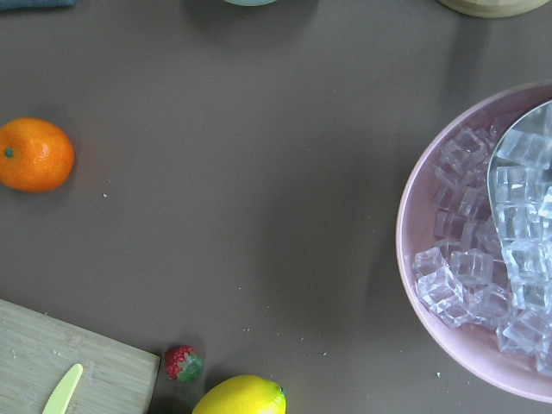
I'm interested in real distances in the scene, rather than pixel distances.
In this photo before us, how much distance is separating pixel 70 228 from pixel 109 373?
0.497 feet

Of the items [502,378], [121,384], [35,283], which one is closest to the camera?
[502,378]

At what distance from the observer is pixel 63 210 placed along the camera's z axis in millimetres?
418

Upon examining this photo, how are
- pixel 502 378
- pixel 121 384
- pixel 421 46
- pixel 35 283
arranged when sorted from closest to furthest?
pixel 502 378 → pixel 421 46 → pixel 121 384 → pixel 35 283

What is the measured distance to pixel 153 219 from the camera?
0.40 metres

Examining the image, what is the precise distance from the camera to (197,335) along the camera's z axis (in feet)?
1.28

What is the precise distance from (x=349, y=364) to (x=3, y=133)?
1.277ft

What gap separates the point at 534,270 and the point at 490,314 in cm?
5.2

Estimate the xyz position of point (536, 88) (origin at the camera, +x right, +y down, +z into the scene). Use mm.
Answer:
(161, -73, 245)

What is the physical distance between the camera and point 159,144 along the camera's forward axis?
0.40m

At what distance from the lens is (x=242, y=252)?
0.38 meters

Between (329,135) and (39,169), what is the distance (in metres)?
0.28

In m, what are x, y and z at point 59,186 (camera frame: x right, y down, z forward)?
(-0.228, -0.020, 0.419)

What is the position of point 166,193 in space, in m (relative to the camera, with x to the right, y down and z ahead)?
(-0.109, -0.012, 0.397)

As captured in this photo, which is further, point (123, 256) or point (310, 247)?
point (123, 256)

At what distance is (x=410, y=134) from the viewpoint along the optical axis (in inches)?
13.99

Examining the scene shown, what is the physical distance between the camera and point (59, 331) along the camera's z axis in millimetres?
398

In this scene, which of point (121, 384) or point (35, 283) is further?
point (35, 283)

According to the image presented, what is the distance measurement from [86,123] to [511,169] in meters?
0.39

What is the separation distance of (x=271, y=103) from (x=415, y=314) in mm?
234

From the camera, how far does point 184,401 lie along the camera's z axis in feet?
1.28

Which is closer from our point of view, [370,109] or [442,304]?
[442,304]

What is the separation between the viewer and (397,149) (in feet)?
1.17
